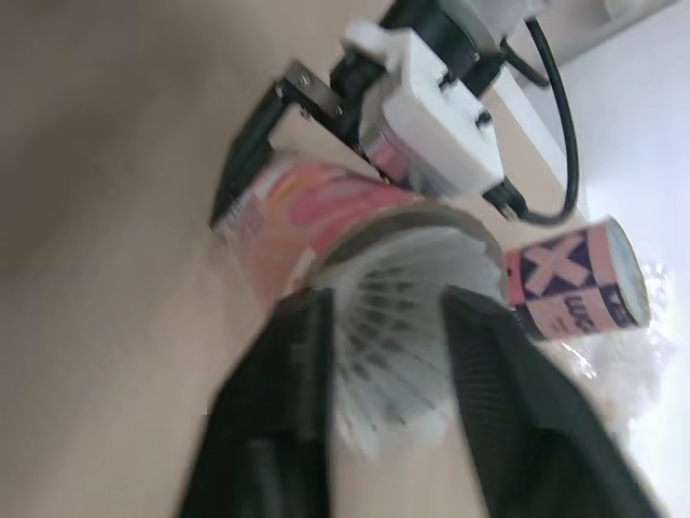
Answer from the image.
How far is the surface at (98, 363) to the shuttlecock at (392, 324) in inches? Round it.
5 inches
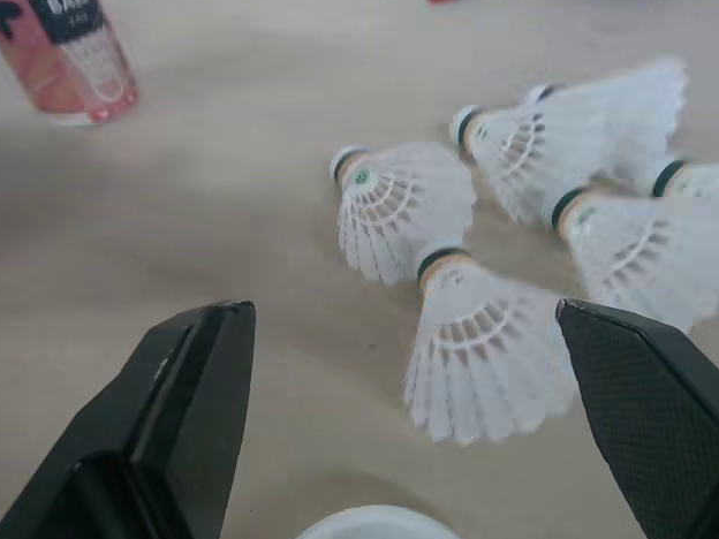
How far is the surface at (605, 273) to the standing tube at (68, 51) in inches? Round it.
12 inches
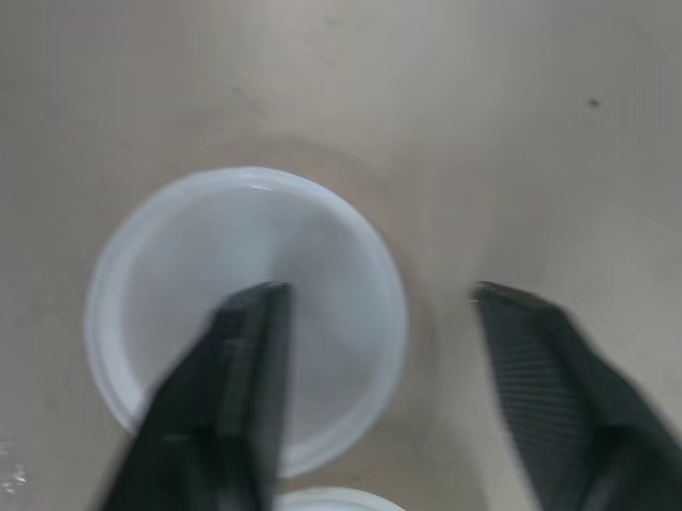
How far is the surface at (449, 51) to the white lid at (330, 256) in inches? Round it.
2 inches
